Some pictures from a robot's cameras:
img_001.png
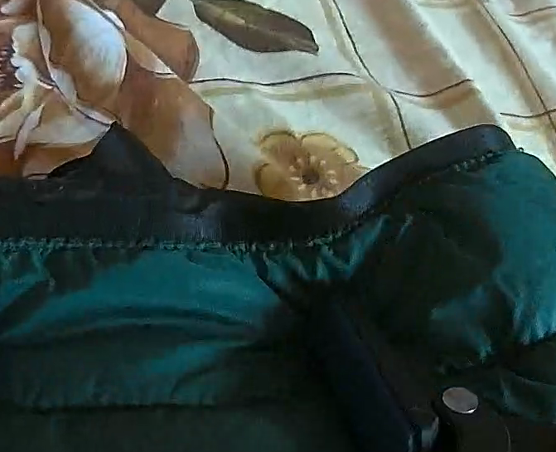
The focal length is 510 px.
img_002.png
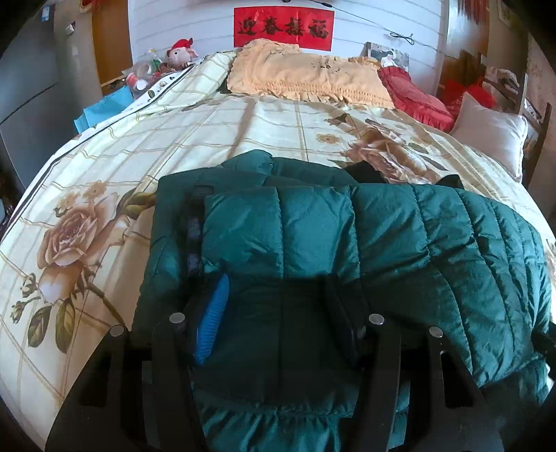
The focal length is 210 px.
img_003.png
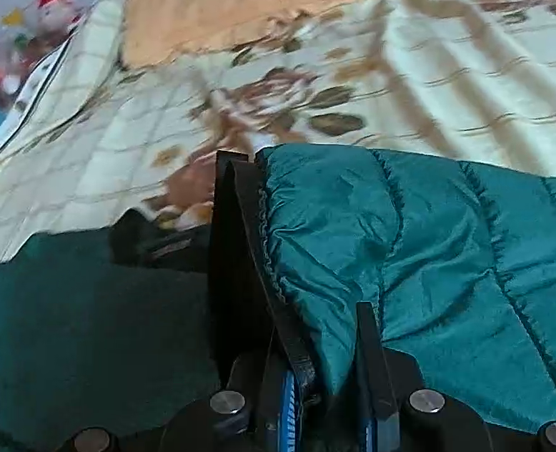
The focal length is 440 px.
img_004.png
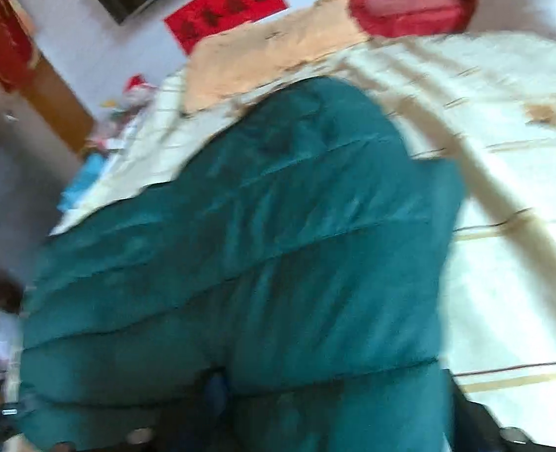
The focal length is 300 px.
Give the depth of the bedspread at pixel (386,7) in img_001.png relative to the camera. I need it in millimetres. 255 mm
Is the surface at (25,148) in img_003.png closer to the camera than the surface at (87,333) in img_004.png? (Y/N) N
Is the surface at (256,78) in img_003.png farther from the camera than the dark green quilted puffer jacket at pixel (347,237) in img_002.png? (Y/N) Y
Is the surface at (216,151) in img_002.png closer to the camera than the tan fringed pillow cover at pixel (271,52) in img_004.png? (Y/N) Y
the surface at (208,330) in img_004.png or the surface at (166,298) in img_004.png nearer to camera the surface at (208,330) in img_004.png
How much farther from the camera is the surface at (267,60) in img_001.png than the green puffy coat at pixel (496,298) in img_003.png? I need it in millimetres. 80 mm
